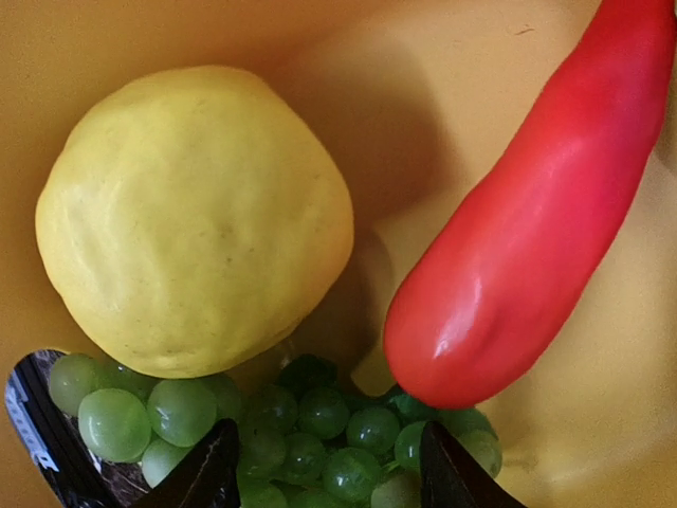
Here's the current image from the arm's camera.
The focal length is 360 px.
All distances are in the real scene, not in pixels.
Operator: What is the direct line distance between point x=33, y=336 and point x=492, y=40?
Robot: 164 mm
Operator: Work out how far point x=444, y=102 is from point x=290, y=303.
Robot: 79 mm
Operator: depth of point x=444, y=102
Robot: 104 mm
Operator: What's the depth of point x=588, y=51 in this frame?
Robot: 61 mm
Operator: If I'm looking through this camera, how far away is point x=492, y=40?
Robot: 95 mm
Operator: Estimate depth: point x=33, y=336.
Robot: 76 mm
